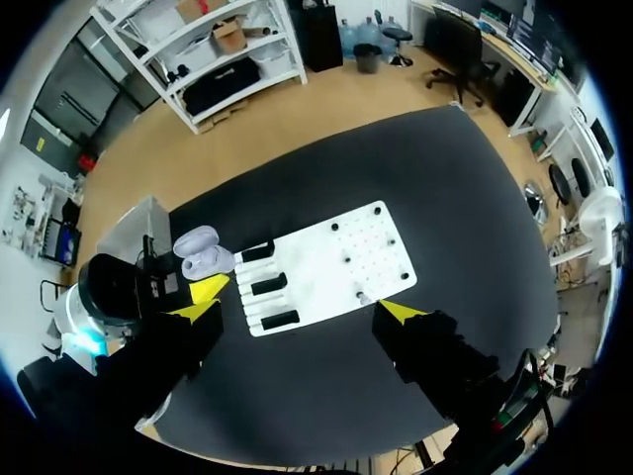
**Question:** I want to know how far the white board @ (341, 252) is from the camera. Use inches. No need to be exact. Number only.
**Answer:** 14

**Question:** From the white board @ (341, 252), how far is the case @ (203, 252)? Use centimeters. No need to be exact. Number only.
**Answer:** 23

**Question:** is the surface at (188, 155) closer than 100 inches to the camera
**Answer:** Yes.

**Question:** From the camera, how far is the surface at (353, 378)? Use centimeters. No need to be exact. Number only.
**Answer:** 28

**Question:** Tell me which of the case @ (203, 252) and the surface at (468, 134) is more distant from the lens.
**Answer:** surface at (468, 134)

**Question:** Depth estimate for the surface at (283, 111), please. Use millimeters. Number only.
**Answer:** 1518

